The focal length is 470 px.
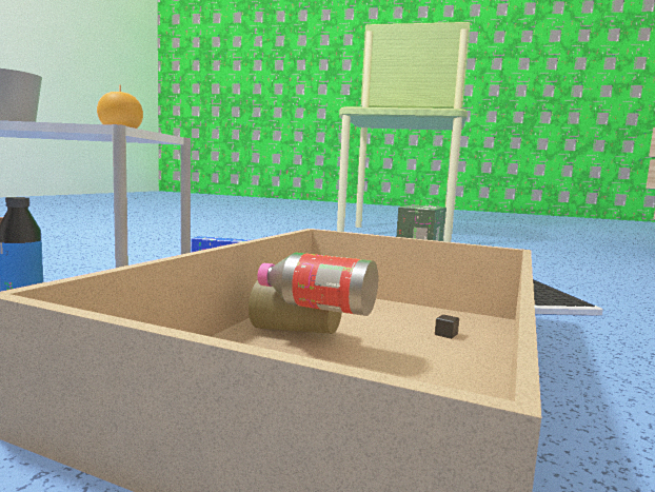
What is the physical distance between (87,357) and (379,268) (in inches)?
23.24

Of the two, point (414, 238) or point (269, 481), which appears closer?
point (269, 481)

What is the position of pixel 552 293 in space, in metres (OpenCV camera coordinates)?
(0.440, 0.093, 0.917)

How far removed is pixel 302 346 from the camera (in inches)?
24.11

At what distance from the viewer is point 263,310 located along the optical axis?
63.2cm

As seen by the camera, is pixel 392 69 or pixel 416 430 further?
pixel 392 69

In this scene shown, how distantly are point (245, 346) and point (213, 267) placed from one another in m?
0.35

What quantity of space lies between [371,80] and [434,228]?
1330 mm

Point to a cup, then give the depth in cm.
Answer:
(15, 95), 69.1 cm

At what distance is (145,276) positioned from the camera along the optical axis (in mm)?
510

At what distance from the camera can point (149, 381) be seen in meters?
0.31

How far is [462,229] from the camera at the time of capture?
2215mm

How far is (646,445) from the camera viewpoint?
1.378 feet

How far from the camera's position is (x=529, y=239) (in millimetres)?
1925

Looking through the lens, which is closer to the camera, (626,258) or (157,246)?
(157,246)

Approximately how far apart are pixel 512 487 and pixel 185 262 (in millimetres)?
442

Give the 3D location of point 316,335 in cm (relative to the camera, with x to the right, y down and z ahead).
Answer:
(-1.5, 12.5, 65.5)

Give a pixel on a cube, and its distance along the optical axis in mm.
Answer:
(447, 326), 668 mm

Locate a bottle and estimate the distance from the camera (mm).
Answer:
(323, 282), 551 mm

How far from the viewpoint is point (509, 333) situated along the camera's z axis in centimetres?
70.4
